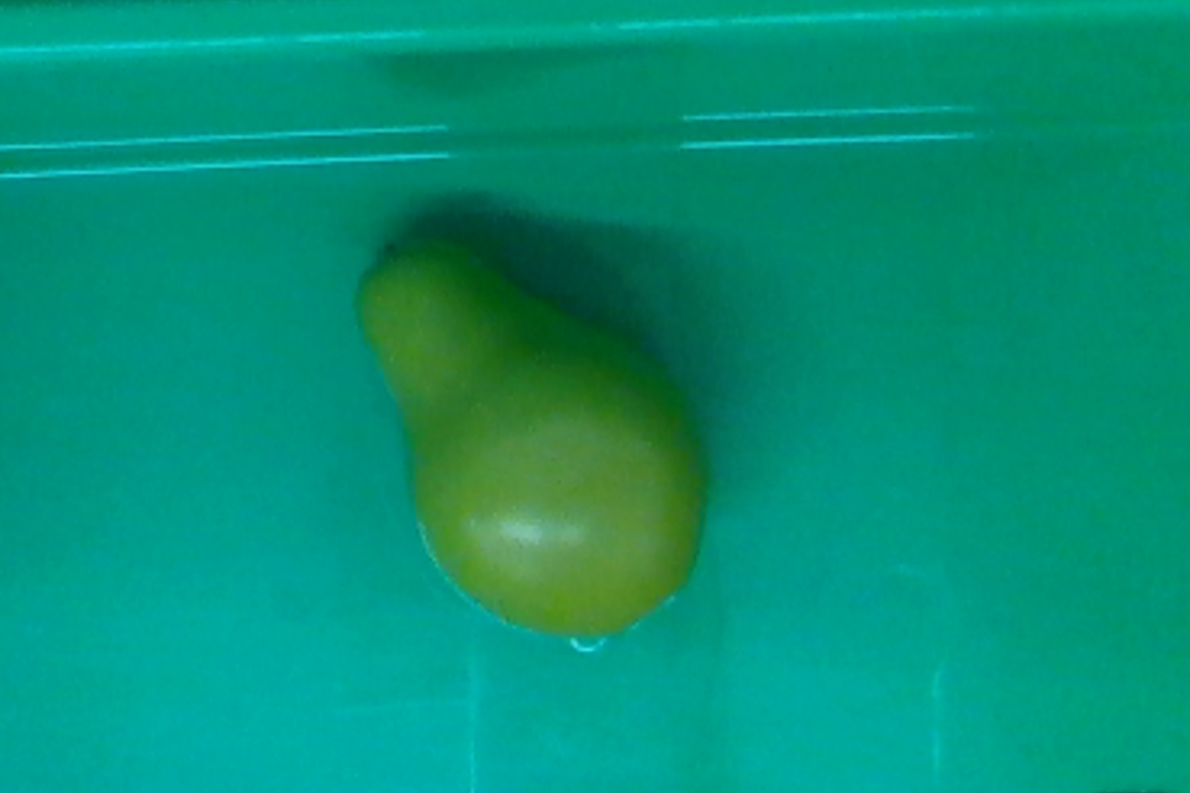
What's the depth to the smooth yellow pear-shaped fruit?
about 415 millimeters

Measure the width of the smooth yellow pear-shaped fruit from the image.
about 60 millimeters

